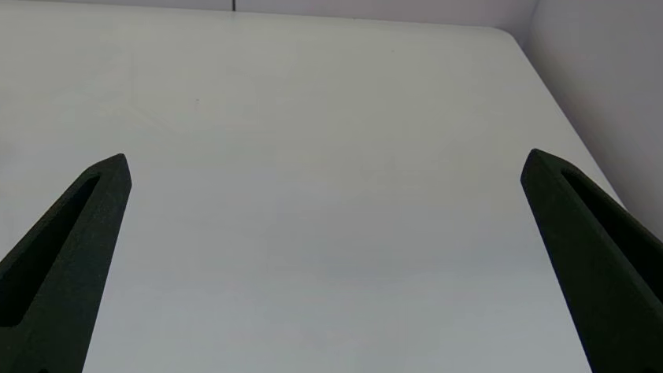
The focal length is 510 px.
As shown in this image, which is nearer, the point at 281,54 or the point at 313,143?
the point at 313,143

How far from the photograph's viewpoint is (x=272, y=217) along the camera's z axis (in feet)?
1.211

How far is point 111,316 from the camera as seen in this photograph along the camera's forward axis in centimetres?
28.8

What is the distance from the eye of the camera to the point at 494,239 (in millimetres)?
376

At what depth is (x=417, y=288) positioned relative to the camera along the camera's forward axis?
1.089 ft

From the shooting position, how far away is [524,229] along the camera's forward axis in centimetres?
38.8

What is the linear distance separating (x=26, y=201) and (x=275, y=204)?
0.609ft

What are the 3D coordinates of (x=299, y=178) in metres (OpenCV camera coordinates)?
(-0.027, -0.007, 0.409)

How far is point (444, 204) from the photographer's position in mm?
401

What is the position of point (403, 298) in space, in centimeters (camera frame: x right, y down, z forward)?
(4.4, 7.0, 32.4)

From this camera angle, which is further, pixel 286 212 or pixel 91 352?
pixel 286 212

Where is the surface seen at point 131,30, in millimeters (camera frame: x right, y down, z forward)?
(-247, -193, 605)

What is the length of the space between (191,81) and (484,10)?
1.277 feet

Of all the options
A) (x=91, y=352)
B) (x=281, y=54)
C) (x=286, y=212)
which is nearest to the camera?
(x=91, y=352)

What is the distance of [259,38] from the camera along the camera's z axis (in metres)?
0.613

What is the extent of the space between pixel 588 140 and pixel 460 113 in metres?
0.141

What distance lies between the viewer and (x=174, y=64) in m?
0.541

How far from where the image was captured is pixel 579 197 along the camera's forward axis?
4.26 inches

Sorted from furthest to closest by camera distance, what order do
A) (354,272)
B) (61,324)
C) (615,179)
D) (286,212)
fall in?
(615,179) > (286,212) > (354,272) > (61,324)

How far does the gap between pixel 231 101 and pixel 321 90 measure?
3.74 inches

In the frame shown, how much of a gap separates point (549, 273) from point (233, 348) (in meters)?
0.216

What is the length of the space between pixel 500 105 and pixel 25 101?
0.469m

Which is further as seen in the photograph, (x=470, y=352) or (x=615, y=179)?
(x=615, y=179)
